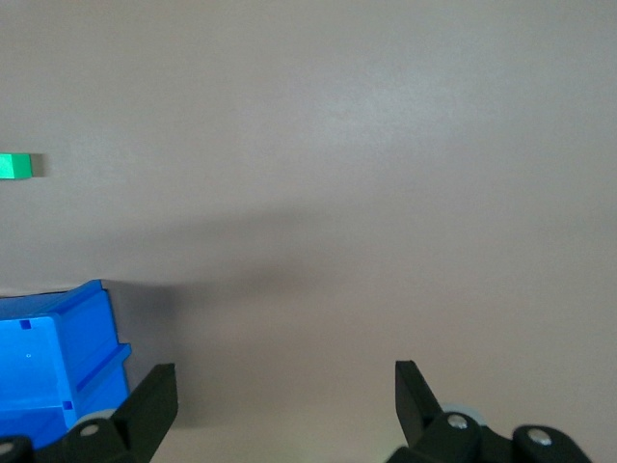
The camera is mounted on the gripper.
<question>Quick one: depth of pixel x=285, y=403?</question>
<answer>Its depth is about 642 mm.</answer>
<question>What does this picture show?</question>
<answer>A plain greyish surface with a blue plastic bin and a small green block at the left edge, and black gripper fingers along the bottom.</answer>
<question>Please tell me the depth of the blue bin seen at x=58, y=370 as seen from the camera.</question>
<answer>About 477 mm from the camera.</answer>
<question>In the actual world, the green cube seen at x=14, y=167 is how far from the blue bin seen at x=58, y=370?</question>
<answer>About 302 mm.</answer>
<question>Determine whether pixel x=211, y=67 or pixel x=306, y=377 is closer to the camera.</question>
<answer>Pixel x=211, y=67 is closest.</answer>
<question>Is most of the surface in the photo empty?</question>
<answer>Yes, most of the surface is bare.</answer>
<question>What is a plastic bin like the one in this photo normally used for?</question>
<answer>It is normally used for holding and sorting small items.</answer>
